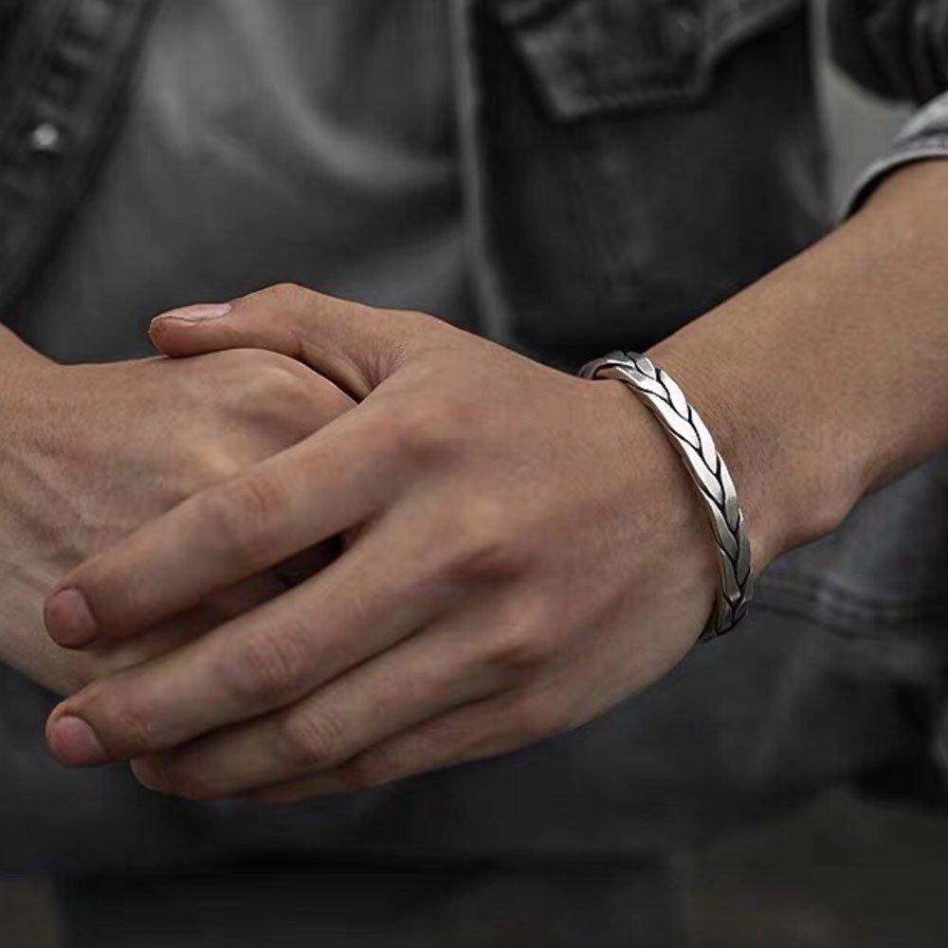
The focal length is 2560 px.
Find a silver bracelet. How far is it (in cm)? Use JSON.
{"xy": [699, 471], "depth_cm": 61.6}
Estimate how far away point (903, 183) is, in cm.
69.4
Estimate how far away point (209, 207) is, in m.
0.76
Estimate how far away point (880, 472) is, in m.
0.67
